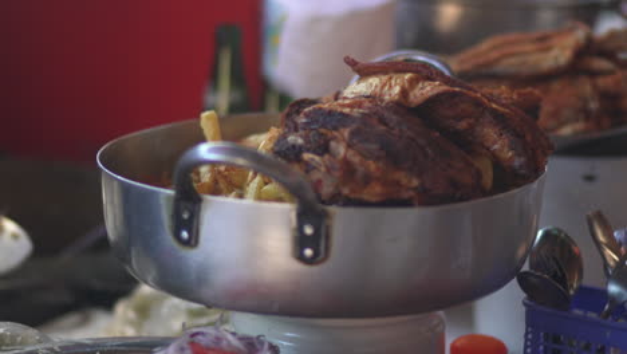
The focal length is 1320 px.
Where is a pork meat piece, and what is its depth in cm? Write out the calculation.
Pixel: (460, 114)
Edges: (347, 58), (545, 157)
Size in the image = √((545 - 347)² + (157 - 58)²) = 221 px
Actual size ≈ 16.2 cm
Depth = focal length · actual size / size in the image = 1320 · 16.2 / 221 = 96.8 cm
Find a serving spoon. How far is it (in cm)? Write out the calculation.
Pixel: (552, 270)
Edges: (547, 306), (558, 228)
Size in the image = √((558 - 547)² + (306 - 228)²) = 79 px
Actual size ≈ 6.3 cm
Depth = focal length · actual size / size in the image = 1320 · 6.3 / 79 = 105.3 cm
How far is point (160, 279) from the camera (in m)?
0.922
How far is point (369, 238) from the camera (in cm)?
86.1
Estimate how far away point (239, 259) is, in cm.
87.7
